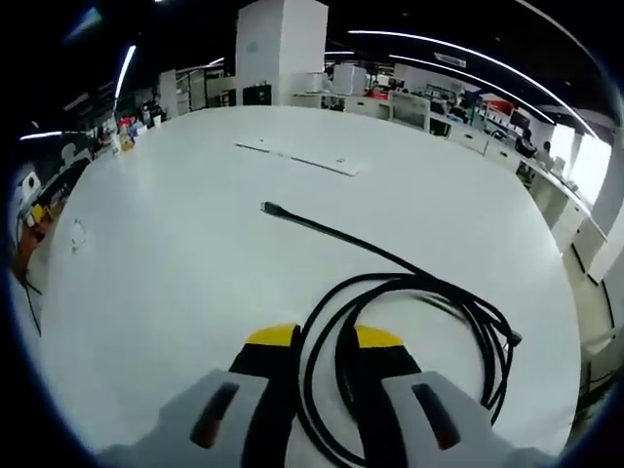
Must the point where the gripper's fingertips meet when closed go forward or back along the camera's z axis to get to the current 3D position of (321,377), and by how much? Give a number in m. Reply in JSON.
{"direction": "back", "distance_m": 0.022}

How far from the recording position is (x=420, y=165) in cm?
36.7

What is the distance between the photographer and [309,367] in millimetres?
109

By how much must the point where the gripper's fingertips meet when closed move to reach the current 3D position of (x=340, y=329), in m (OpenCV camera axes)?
(0.000, 0.005, 0.000)

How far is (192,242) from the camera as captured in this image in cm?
18.3

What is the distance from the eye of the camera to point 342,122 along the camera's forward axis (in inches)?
24.36

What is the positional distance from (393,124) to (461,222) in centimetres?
63.9

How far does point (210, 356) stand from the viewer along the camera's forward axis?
107 millimetres

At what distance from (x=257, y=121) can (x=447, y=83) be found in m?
5.573

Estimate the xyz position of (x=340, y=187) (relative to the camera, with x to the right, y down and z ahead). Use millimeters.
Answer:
(23, -68, 270)

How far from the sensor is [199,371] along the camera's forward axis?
97 mm

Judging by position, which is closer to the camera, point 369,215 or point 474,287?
point 474,287

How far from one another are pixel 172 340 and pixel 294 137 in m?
0.460

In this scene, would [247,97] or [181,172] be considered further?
[247,97]

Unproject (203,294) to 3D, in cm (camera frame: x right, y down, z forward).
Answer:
(-9.7, 4.6, 14.1)

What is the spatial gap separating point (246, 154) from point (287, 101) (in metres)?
2.843

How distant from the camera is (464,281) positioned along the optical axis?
16.2cm

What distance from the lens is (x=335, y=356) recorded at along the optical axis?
0.115 m

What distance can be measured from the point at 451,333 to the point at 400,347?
0.262ft

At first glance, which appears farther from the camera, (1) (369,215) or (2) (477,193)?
(2) (477,193)

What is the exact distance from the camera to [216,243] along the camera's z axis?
0.184 m

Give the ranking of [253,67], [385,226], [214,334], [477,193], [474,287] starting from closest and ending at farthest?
[214,334] → [474,287] → [385,226] → [477,193] → [253,67]

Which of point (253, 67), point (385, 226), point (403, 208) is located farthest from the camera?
point (253, 67)

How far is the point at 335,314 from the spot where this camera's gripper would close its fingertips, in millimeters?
10

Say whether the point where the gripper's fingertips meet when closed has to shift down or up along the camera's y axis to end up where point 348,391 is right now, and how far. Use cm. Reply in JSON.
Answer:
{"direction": "down", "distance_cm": 3.5}

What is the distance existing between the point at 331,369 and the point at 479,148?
2.205 meters

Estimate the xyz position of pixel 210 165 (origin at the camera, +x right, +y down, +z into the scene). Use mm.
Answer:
(-213, -137, 328)
